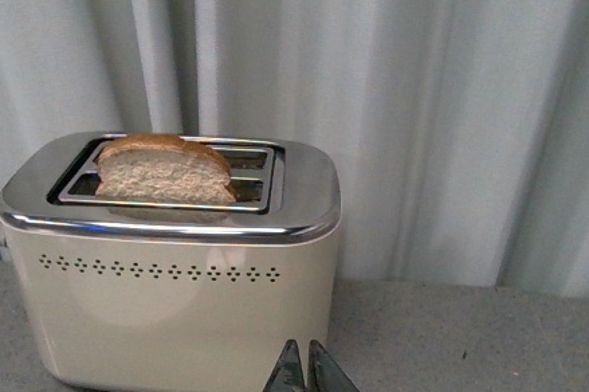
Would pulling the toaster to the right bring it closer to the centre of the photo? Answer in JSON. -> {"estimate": "yes"}
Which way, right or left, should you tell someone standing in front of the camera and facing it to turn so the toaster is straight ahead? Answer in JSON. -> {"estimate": "right"}
